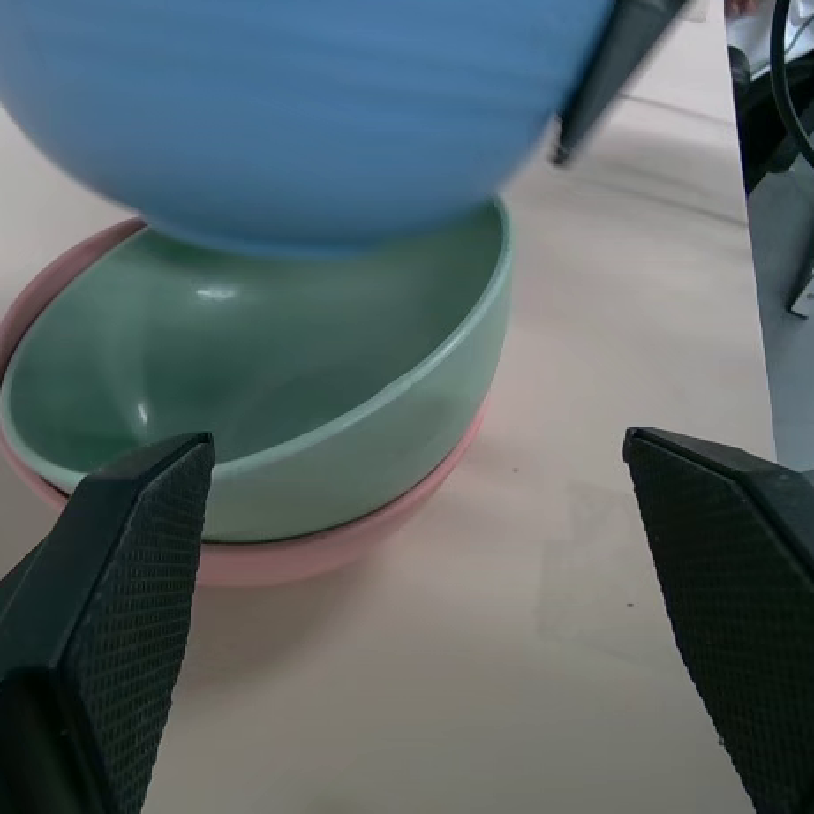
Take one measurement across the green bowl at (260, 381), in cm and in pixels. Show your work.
Physical size ≈ 12.0 cm
Edge pixels: (0, 403), (496, 362)
Apparent size = √((496 − 0)² + (403 − 362)²) = 498 px
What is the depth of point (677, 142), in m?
0.402
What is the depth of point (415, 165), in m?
0.138
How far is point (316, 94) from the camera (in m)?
0.123
